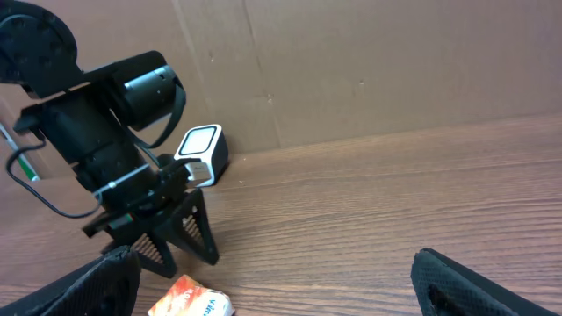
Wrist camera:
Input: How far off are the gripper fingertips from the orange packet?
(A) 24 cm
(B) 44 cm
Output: A
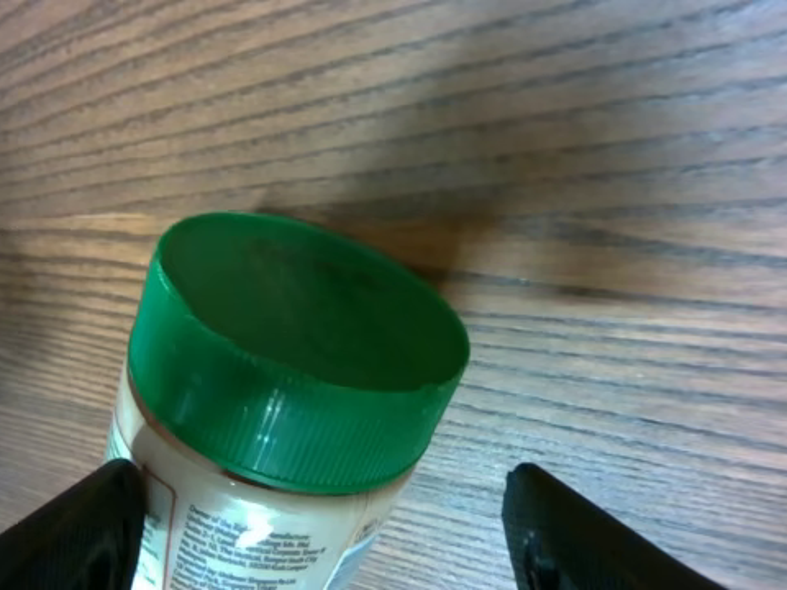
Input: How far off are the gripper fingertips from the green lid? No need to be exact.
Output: 3 cm.
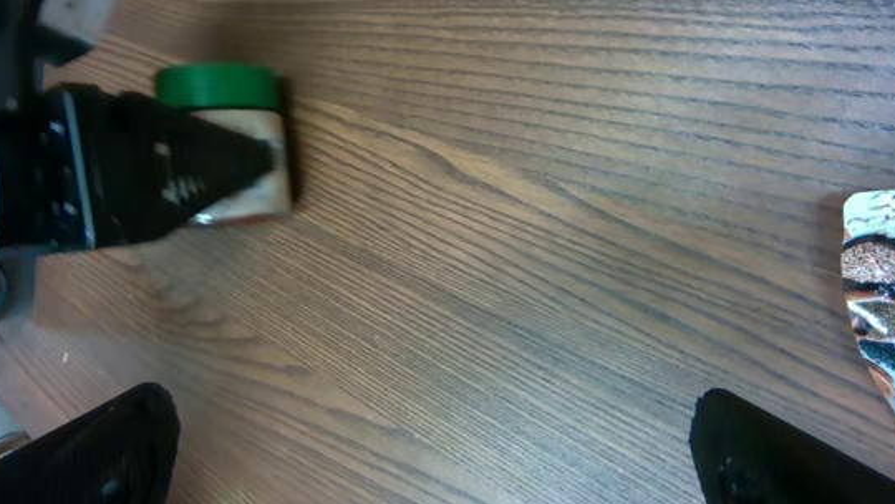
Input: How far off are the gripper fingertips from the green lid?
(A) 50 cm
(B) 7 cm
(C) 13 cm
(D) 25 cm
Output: D
